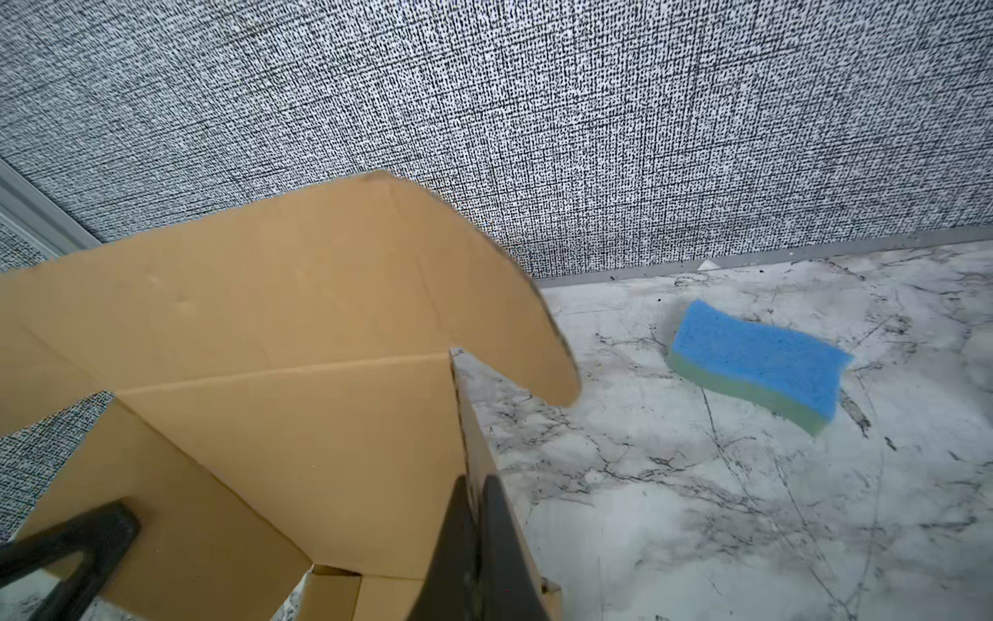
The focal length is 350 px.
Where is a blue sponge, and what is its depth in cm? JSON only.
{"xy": [757, 365], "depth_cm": 26.9}
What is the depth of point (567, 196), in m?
0.390
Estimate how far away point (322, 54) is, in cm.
32.1
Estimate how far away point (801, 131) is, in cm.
32.1
